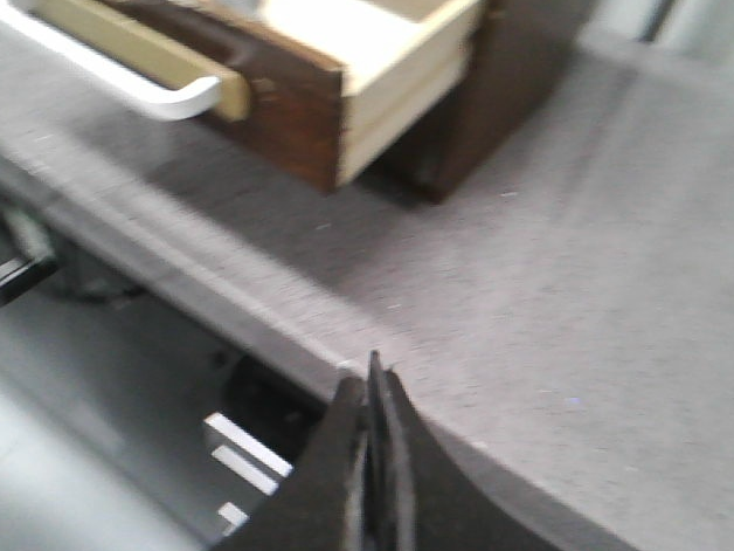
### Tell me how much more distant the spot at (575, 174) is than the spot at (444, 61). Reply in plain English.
The spot at (575, 174) is farther from the camera than the spot at (444, 61) by 0.173 meters.

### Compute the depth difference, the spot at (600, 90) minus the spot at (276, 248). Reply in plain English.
Compared with the spot at (276, 248), the spot at (600, 90) is farther from the lens by 0.210 meters.

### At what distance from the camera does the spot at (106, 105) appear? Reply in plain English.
Relative to the camera, the spot at (106, 105) sits at a depth of 0.525 meters.

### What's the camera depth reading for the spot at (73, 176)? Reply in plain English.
Seen from the camera, the spot at (73, 176) lies at a depth of 0.460 meters.

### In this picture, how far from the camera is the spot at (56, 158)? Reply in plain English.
Measured from the camera, the spot at (56, 158) is 0.471 meters away.

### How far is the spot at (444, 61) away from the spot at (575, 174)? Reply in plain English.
The direct distance between the spot at (444, 61) and the spot at (575, 174) works out to 0.229 meters.

